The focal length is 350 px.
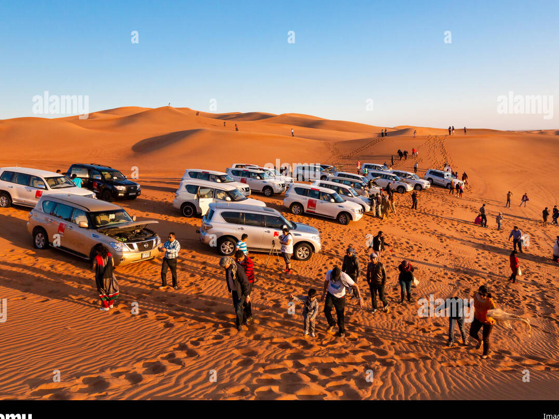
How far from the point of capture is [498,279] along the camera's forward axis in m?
13.3

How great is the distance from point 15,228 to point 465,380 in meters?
15.8

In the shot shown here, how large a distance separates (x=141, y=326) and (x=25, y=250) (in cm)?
671

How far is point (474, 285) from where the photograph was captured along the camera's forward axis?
1245 centimetres

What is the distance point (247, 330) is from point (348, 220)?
11597mm

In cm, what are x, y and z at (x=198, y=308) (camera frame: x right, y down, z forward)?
(-203, 251, 915)

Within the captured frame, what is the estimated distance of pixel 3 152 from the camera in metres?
51.3

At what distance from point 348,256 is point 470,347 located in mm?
3587

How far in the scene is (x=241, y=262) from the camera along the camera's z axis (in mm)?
8492

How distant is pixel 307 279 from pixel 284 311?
2491 mm

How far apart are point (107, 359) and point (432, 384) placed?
5.87 metres

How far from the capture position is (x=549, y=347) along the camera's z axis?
8584 mm

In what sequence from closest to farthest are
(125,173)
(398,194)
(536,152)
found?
1. (398,194)
2. (125,173)
3. (536,152)

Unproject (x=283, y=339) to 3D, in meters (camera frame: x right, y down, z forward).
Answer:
(0.10, 2.83, 7.86)

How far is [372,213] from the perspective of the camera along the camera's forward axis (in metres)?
21.8

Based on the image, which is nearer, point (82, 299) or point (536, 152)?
point (82, 299)

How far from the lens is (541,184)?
3607cm

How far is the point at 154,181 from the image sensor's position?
30759 millimetres

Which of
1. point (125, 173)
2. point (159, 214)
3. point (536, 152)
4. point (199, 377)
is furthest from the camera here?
point (536, 152)

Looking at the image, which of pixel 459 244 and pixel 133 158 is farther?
pixel 133 158

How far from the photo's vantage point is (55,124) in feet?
230

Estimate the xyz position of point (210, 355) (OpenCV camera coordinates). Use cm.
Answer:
(-131, 280, 695)

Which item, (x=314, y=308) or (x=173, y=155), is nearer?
(x=314, y=308)
